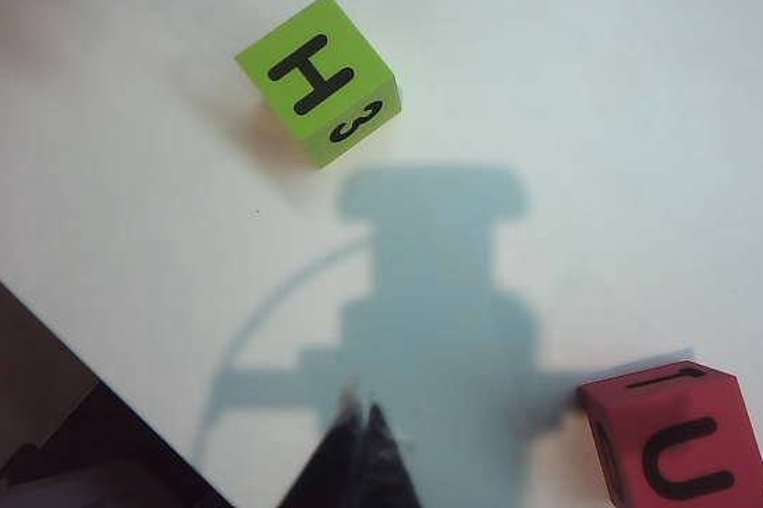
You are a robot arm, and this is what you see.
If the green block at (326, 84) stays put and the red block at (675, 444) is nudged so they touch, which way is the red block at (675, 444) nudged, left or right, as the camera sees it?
left

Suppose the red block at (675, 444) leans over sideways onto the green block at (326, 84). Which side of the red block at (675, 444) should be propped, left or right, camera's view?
left

